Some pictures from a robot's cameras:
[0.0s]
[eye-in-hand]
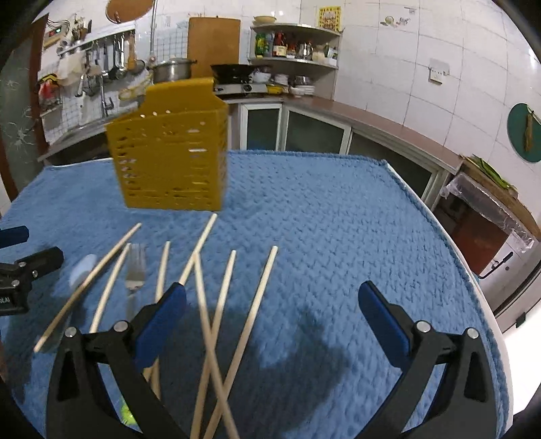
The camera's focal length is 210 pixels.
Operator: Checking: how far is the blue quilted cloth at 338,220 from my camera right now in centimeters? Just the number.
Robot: 27.7
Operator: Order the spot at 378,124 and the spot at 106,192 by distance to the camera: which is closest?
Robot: spot at 106,192
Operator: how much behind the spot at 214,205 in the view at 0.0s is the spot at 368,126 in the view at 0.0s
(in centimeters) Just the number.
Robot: 56.1
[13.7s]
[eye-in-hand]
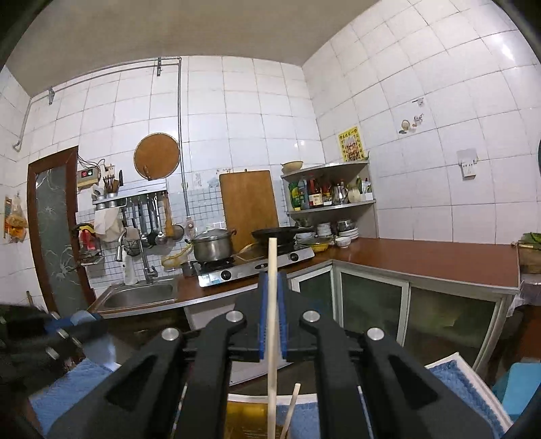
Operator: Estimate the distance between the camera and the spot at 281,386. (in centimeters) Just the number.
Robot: 101.8
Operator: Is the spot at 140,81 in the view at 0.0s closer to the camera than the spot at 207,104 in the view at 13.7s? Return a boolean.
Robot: True
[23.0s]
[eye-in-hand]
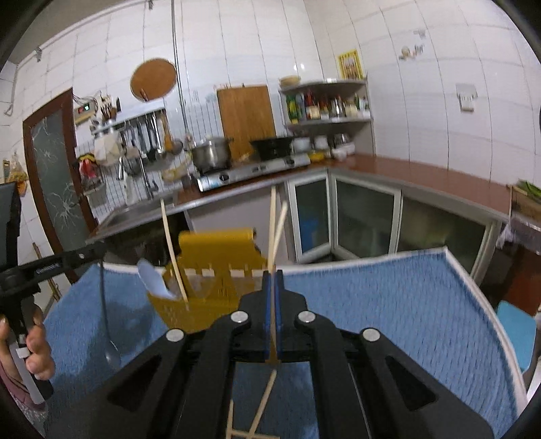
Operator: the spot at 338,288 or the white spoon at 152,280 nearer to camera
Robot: white spoon at 152,280
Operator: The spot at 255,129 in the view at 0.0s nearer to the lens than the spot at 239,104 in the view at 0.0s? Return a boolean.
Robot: False
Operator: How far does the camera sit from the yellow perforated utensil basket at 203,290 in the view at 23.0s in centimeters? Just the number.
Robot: 28.1
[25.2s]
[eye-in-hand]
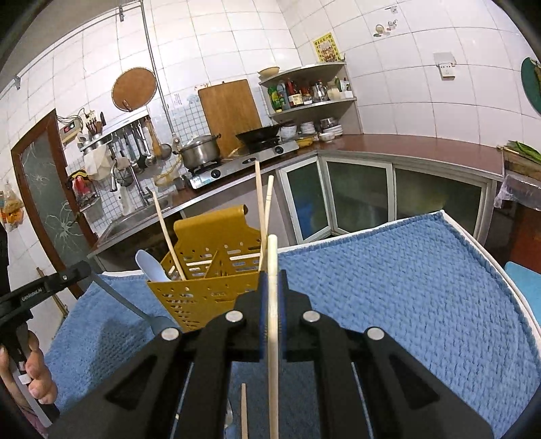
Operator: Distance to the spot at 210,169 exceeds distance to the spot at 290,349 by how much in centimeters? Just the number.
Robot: 103.5
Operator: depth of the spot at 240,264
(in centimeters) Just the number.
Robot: 28.0
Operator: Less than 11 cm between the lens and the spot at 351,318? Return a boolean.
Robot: False
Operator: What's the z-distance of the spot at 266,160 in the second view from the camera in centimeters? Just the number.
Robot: 173.2
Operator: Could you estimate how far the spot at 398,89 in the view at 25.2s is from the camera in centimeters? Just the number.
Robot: 101.9
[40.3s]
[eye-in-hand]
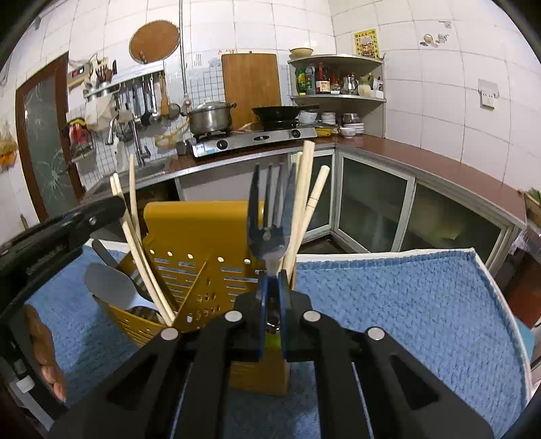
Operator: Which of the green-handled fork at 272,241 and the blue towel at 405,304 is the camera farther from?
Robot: blue towel
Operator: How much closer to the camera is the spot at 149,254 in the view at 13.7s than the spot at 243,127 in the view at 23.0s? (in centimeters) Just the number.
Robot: 22.6
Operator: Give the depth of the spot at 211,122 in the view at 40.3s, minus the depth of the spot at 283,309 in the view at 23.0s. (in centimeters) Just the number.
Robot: 89.6
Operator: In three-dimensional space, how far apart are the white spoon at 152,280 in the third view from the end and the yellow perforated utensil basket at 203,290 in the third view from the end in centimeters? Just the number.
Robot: 8.2
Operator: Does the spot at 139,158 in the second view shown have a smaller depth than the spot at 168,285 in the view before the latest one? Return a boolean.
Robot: False
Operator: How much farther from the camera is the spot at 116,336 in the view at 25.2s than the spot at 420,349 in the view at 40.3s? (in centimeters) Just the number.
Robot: 12.5
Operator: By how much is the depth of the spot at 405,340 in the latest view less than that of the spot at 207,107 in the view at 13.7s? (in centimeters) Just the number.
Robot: 132.3
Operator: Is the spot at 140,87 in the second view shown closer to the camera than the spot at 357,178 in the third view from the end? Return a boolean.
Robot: False
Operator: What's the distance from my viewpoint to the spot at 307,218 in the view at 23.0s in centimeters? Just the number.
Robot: 137.0
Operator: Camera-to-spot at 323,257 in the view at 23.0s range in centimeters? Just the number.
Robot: 158.8
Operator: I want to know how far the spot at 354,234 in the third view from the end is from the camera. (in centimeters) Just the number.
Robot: 130.6
